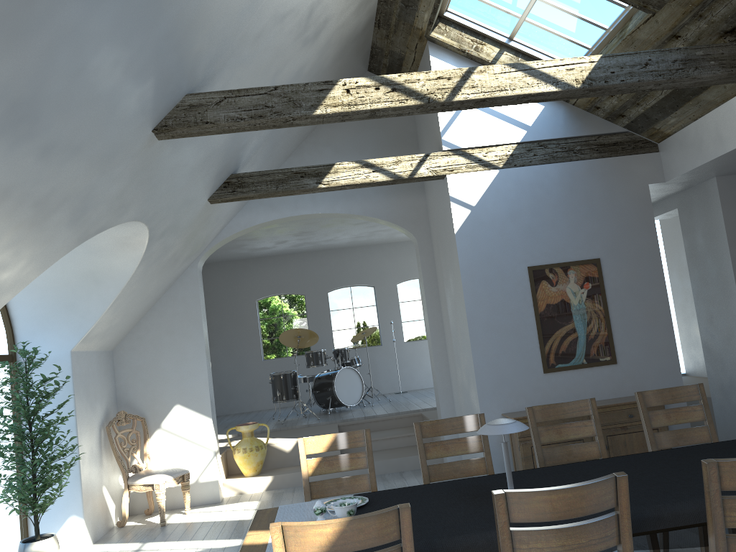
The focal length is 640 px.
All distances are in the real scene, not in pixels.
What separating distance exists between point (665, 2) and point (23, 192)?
4.44 metres

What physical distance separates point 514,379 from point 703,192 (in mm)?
2893

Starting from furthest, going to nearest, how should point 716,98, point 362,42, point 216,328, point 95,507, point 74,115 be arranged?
1. point 216,328
2. point 362,42
3. point 95,507
4. point 716,98
5. point 74,115

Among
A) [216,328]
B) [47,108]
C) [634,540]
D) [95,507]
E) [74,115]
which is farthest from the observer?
[216,328]

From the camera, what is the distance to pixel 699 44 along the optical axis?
487 cm

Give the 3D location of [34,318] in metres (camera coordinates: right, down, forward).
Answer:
(-3.11, 0.39, 5.95)

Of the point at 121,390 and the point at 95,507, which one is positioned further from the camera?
the point at 121,390

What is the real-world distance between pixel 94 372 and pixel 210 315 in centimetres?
585

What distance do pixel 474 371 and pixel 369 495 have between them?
2916 millimetres

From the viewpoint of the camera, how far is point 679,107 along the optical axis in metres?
5.75

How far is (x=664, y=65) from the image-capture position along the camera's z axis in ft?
14.7

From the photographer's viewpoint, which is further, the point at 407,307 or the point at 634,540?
the point at 407,307

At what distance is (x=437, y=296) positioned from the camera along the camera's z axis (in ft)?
24.5

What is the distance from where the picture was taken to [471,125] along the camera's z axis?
6388mm

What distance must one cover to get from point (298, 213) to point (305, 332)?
2.88 meters

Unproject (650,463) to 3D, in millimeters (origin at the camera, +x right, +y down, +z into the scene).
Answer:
(1469, 976, 3311)

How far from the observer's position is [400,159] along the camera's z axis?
20.7ft

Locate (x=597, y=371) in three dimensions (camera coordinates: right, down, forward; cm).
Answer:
(223, 93, 619)

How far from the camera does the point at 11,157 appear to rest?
3.16 m

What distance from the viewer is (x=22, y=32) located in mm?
2634

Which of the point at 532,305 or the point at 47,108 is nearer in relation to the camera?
the point at 47,108

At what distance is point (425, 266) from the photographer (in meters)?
7.49

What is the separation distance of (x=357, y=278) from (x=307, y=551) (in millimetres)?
10596
